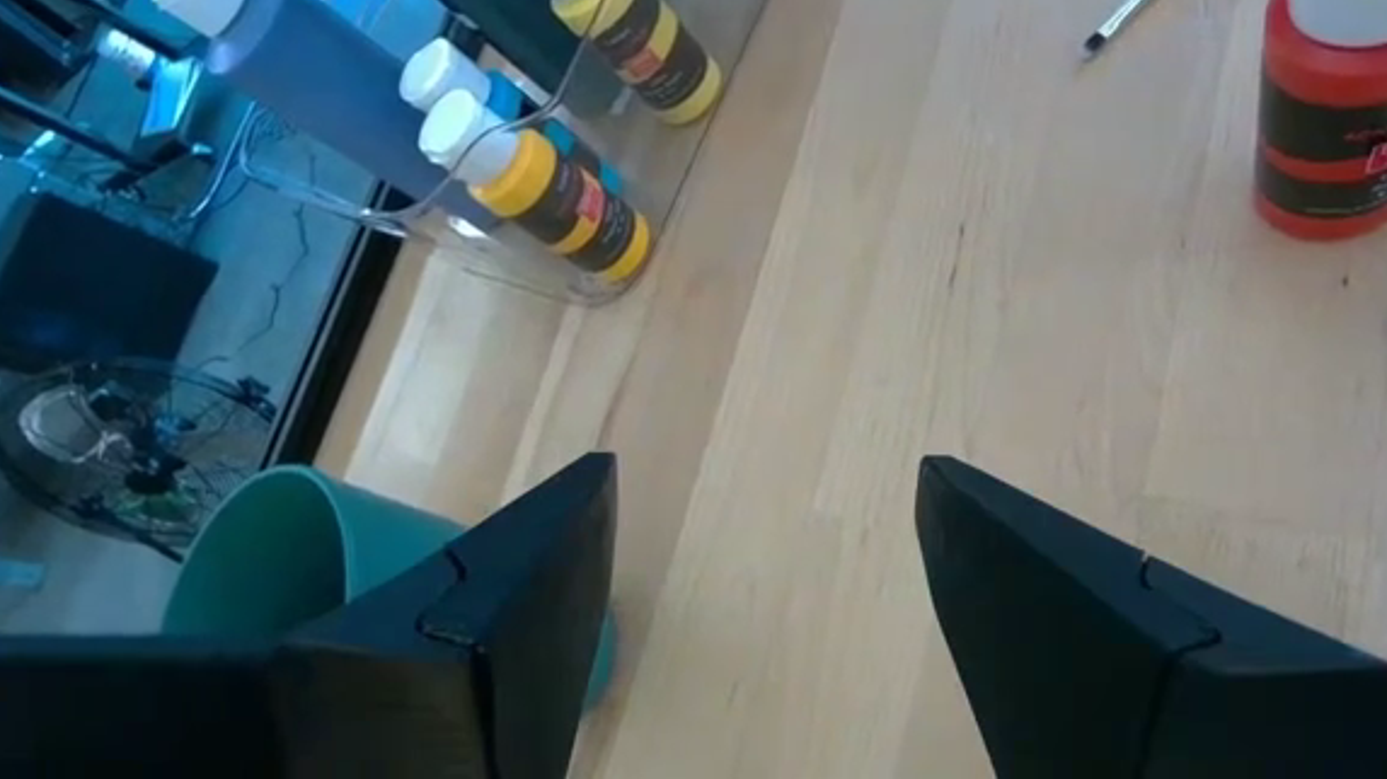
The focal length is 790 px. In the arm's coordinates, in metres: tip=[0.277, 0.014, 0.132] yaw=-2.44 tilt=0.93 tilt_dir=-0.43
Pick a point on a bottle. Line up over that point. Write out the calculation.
Bottle: pixel (613, 8)
Where the gripper would land: (980, 615)
Offset right in the image ≈ -0.083 m
Offset up in the image ≈ 0.212 m
Image right, in the arm's axes = (cos(yaw), sin(yaw)) = (cos(-2.44), sin(-2.44)) = (-0.764, -0.645)
Image up, in the arm's axes = (-sin(yaw), cos(yaw)) = (0.645, -0.764)
Move = offset right × image right + offset up × image up = -0.083 × (-0.764, -0.645) + 0.212 × (0.645, -0.764) = (0.200, -0.108) m
Target = tip + move = (0.277, 0.014) + (0.200, -0.108) = (0.477, -0.094) m
Distance to move = √(0.200² + (-0.108)²) = 0.227 m
Lined up already (within 0.02 m)? 0.227 ≥ 0.02, so no
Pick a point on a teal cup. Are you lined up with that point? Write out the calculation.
Teal cup: pixel (306, 540)
Where the gripper would land: (980, 615)
Offset right in the image ≈ -0.171 m
Offset up in the image ≈ 0.021 m
Image right, in the arm's axes = (cos(yaw), sin(yaw)) = (cos(-2.44), sin(-2.44)) = (-0.764, -0.645)
Image up, in the arm's axes = (-sin(yaw), cos(yaw)) = (0.645, -0.764)
Move = offset right × image right + offset up × image up = -0.171 × (-0.764, -0.645) + 0.021 × (0.645, -0.764) = (0.144, 0.094) m
Target = tip + move = (0.277, 0.014) + (0.144, 0.094) = (0.421, 0.108) m
Distance to move = √(0.144² + 0.094²) = 0.172 m
Lined up (within 0.02 m)? 0.172 ≥ 0.02, so no
